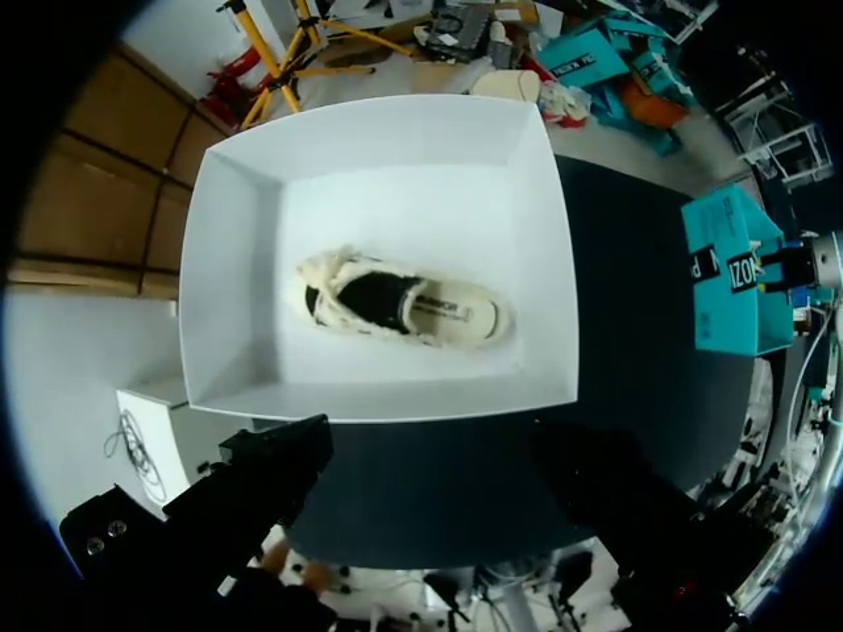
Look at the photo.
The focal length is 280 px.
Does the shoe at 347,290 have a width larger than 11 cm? no
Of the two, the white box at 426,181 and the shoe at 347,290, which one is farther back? white box
